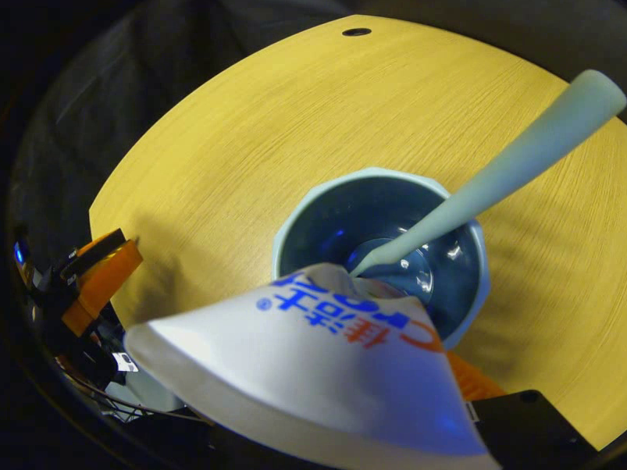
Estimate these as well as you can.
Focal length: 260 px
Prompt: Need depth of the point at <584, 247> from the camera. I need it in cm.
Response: 12.1 centimetres

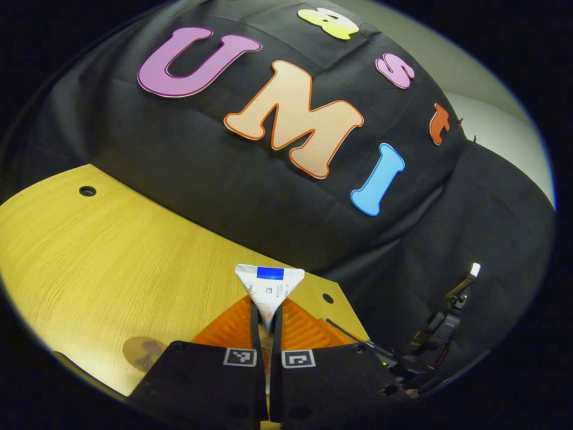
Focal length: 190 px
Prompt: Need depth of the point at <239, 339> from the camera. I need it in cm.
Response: 7.6 centimetres

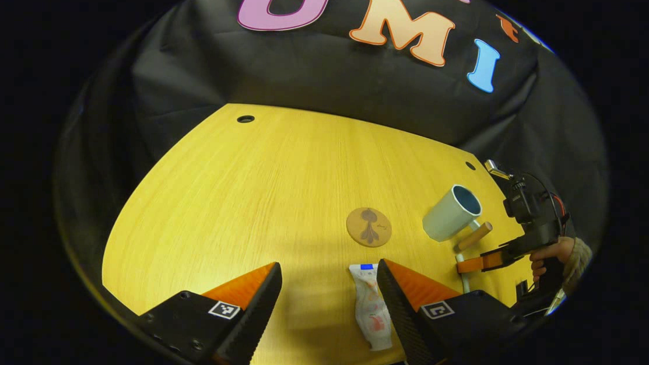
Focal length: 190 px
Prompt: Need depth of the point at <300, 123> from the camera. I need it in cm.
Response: 53.5 centimetres

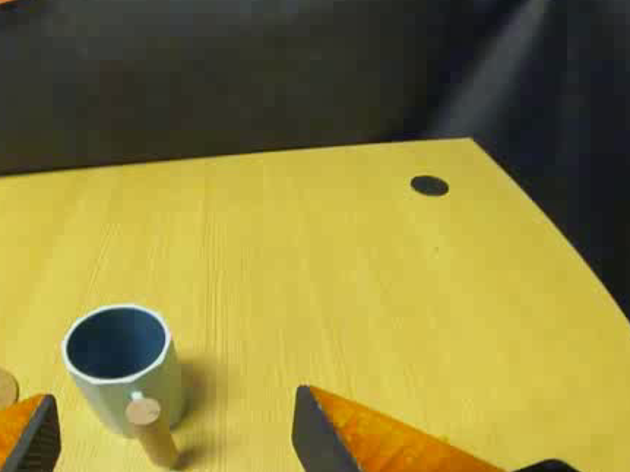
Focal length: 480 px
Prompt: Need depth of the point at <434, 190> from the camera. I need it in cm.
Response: 62.6 centimetres

